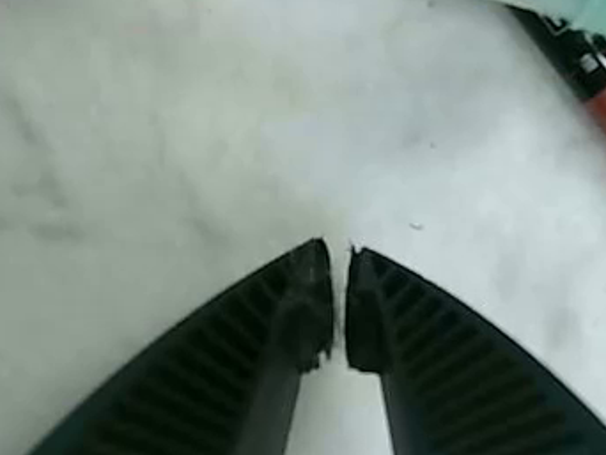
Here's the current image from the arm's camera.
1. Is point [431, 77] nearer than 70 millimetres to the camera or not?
no
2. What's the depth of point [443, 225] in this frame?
160 millimetres
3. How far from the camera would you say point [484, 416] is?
96 millimetres
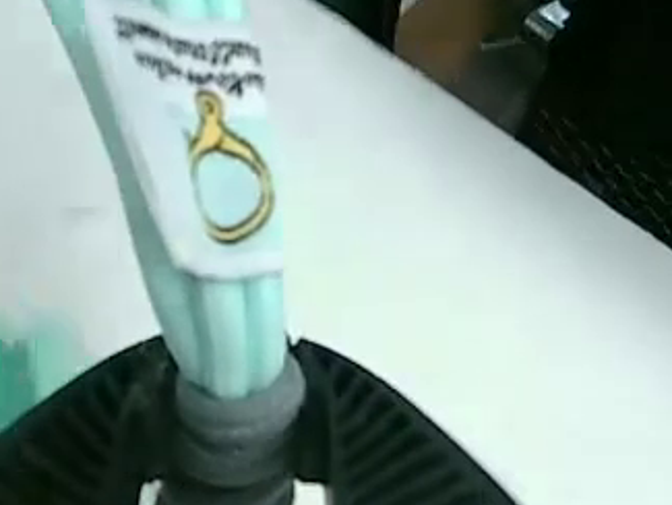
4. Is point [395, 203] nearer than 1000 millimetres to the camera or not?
yes
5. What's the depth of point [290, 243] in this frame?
464 millimetres
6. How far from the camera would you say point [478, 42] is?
1509 millimetres
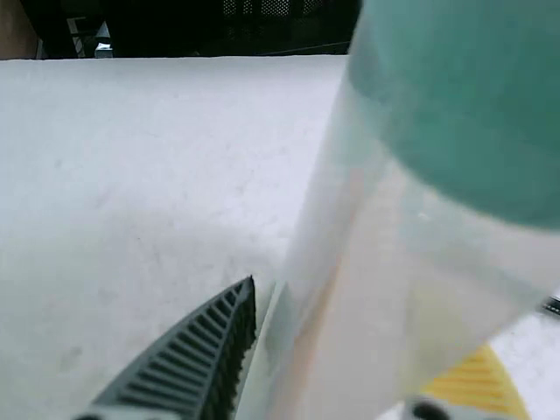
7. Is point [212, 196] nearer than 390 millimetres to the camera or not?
yes
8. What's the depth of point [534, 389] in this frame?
226 millimetres
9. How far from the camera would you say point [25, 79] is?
373 millimetres
